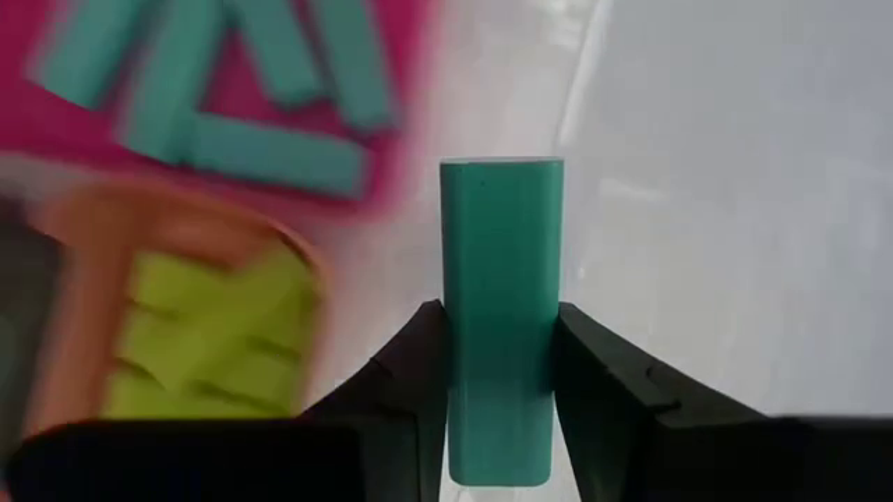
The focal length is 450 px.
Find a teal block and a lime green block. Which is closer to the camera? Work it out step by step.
Teal block: pixel (500, 202), depth ≈ 8.6 cm
Lime green block: pixel (175, 283), depth ≈ 19.8 cm
Compare the depths: 8.6 < 19.8
Answer: teal block
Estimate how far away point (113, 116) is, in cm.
20.9
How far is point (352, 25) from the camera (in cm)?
19.7
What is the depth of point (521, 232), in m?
0.087
